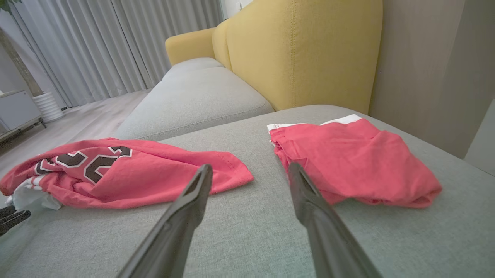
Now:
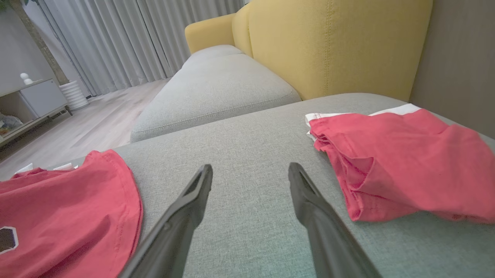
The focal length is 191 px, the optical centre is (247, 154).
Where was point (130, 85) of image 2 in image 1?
[108, 96]
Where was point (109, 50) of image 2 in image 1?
[86, 60]
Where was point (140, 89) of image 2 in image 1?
[119, 100]
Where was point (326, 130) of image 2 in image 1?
[281, 138]
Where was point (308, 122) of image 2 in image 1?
[269, 131]
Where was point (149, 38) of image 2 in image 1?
[129, 50]
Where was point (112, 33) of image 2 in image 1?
[90, 43]
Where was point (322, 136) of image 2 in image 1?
[277, 142]
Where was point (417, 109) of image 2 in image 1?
[359, 118]
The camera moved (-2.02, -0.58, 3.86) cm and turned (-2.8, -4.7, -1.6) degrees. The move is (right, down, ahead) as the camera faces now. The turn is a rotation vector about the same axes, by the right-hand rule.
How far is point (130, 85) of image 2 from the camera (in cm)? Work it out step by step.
In image 1: (108, 96)
Lens distortion: small
With the camera's turn undone = (108, 96) rotated by (2.8, 4.7, 1.6) degrees = (130, 86)
Shift in y = 86 - 85 = 1 px, too small to triangulate
Depth ~ 327.0 cm
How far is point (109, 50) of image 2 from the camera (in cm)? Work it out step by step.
In image 1: (86, 60)
Lens distortion: too large to triangulate
Depth ~ 293.2 cm
